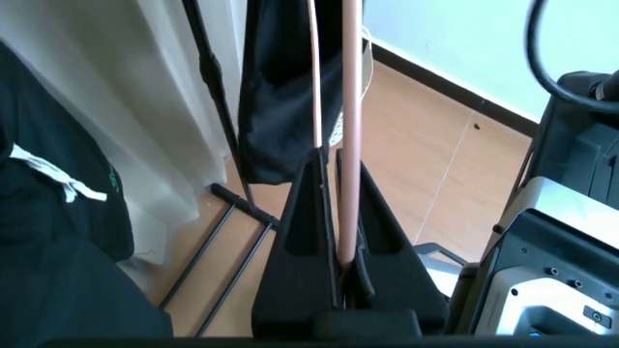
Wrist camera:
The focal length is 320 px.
Q1. If I'm looking through this camera, how far away is point (138, 39), in inches?
A1. 23.3

Q2. If I'm looking through this camera, how far away is point (53, 215), in inches?
A2. 14.0

Q3. If I'm looking through this camera, how far away is point (457, 224), in inches?
A3. 50.9

Q4. If I'm looking through this camera, how far away is point (486, 86), in inches?
A4. 57.1

Q5. If I'm looking through this camera, how far away is point (133, 329), in inches?
A5. 15.9

Q6. If I'm looking through this camera, how far away is point (494, 272), in inches?
A6. 14.4

Q7. What's the camera depth reading for point (545, 271), in inches?
A7. 14.3

Q8. Quick check: how far is point (545, 271) from point (457, 224), in inches?
A8. 39.1

